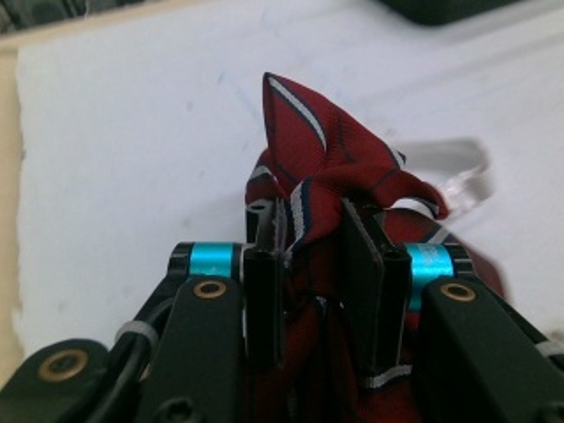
If you measured from the camera, would the spot at (x=270, y=349) or the spot at (x=69, y=221) be closer? Answer in a sentence. The closer one is the spot at (x=270, y=349).
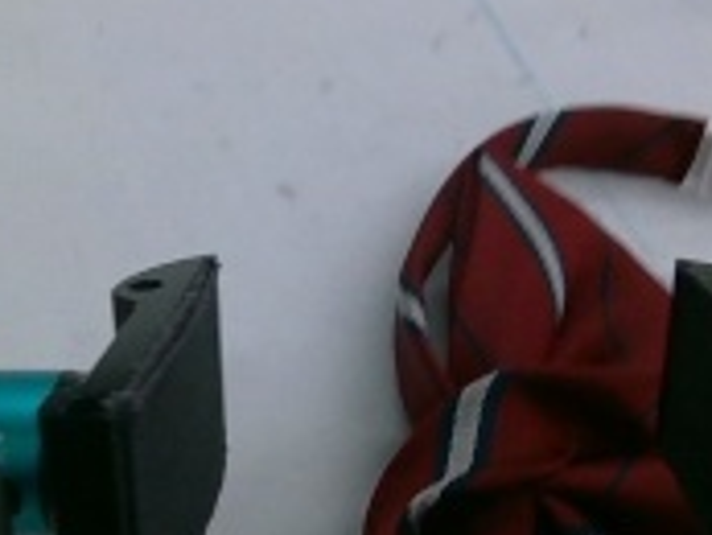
If you measured from the camera, would the spot at (x=487, y=450) or the spot at (x=364, y=174) be closer? Answer in a sentence. The closer one is the spot at (x=487, y=450).
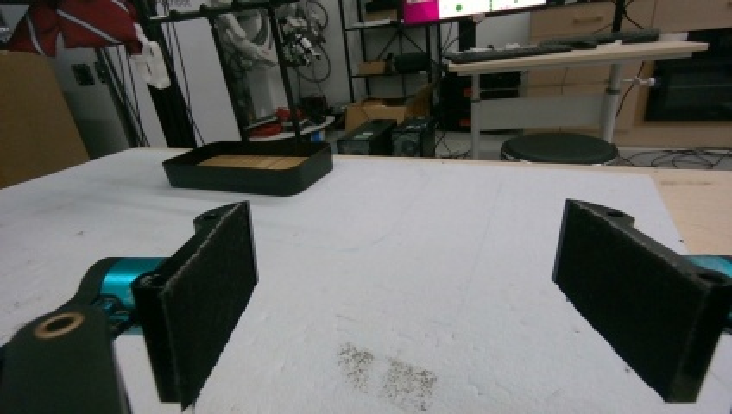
If you measured from the camera, would the spot at (x=132, y=180) or the spot at (x=648, y=73) be closer? Answer in a sentence. The closer one is the spot at (x=132, y=180).
